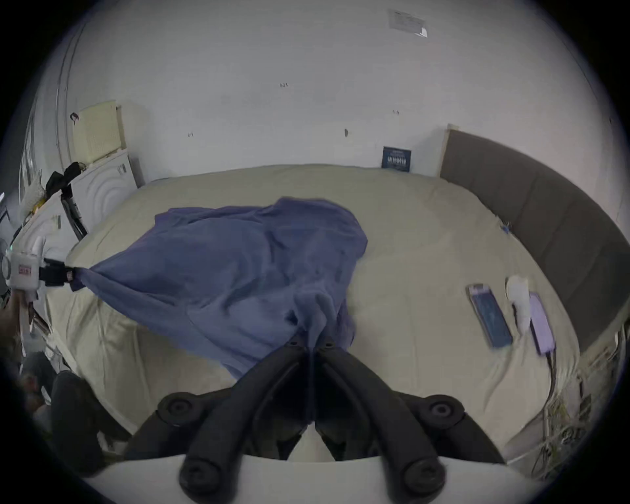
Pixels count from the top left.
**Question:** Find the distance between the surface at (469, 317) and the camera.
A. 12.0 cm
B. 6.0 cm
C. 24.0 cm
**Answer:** C. 24.0 cm

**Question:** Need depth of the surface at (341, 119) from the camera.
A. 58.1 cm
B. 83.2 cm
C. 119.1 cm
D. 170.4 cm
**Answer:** B. 83.2 cm

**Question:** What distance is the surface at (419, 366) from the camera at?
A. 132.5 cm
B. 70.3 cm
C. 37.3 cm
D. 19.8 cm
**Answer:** D. 19.8 cm

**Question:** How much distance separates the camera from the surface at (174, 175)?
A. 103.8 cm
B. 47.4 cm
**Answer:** A. 103.8 cm

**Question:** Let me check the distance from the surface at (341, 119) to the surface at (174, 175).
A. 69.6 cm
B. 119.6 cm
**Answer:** B. 119.6 cm

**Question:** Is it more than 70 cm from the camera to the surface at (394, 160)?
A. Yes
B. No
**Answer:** A. Yes

